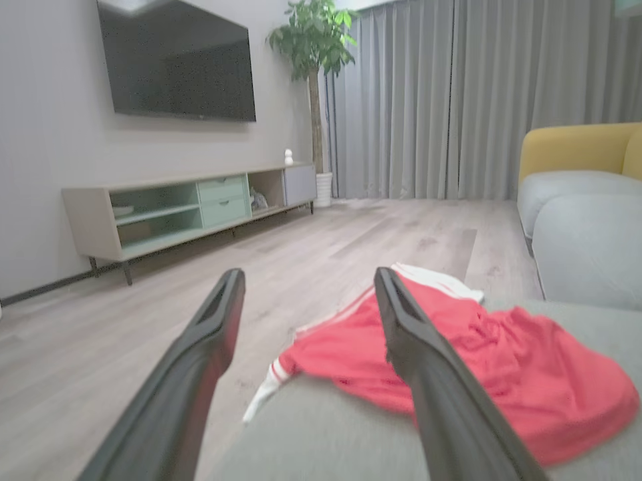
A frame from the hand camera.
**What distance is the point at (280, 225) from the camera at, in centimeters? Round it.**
286 centimeters

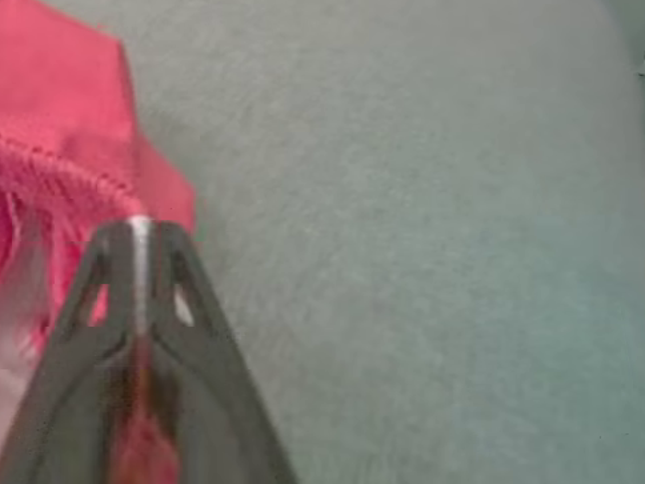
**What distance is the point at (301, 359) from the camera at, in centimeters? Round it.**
17 centimeters

